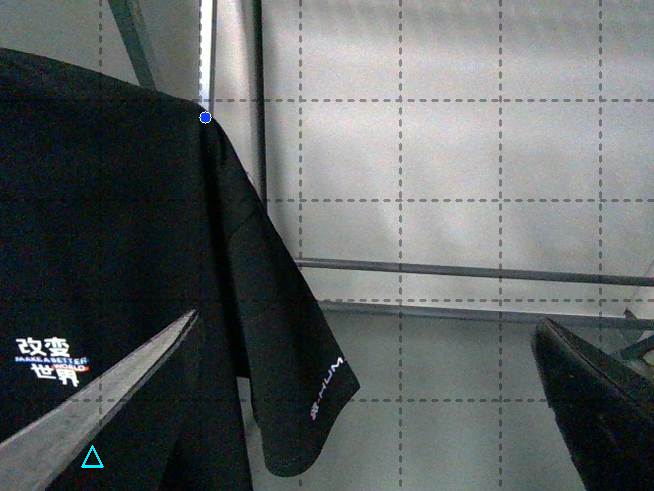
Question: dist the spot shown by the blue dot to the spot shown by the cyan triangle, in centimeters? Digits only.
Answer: 26.6

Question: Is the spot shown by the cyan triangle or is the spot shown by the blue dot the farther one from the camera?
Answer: spot shown by the blue dot

